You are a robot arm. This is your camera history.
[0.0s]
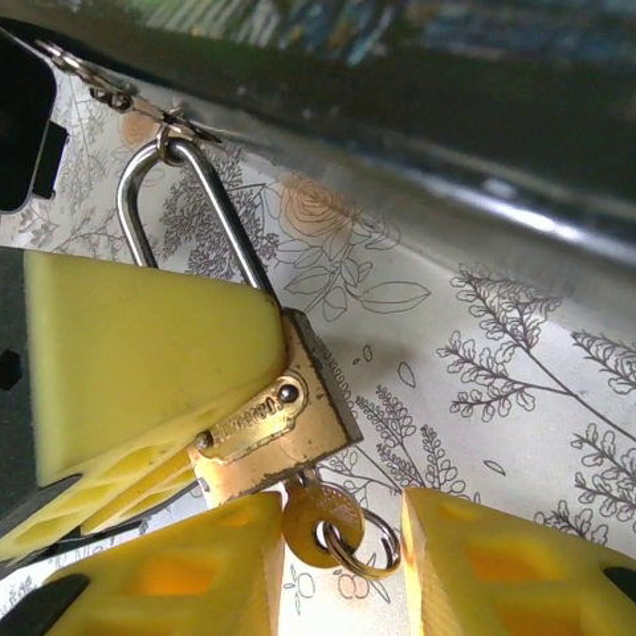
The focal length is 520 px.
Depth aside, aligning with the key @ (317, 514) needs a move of 0.4 cm to the left and 0.4 cm up.
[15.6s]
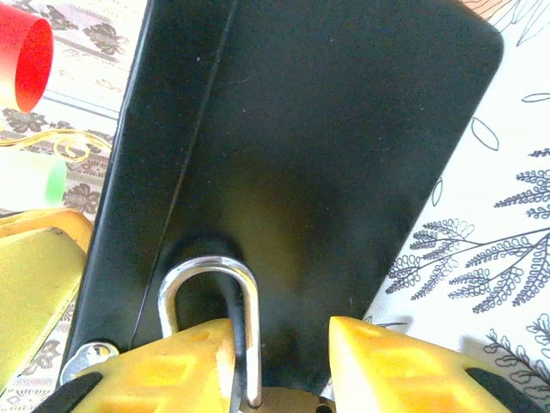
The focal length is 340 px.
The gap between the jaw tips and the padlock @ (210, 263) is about 3.0 cm.
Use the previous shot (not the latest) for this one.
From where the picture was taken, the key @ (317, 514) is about 8.7 cm away.
